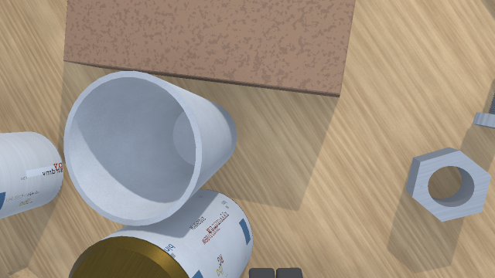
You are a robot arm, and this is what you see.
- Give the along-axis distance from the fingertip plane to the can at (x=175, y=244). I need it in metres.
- 0.035 metres or so.
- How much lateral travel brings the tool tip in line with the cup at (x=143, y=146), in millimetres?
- From here, 80 millimetres left.
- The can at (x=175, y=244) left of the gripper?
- Yep
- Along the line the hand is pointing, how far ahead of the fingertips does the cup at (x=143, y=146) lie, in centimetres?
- Approximately 11.1 centimetres.
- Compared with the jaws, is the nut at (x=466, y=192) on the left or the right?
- I'd say right.
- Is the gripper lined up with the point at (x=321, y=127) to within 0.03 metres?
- Nope
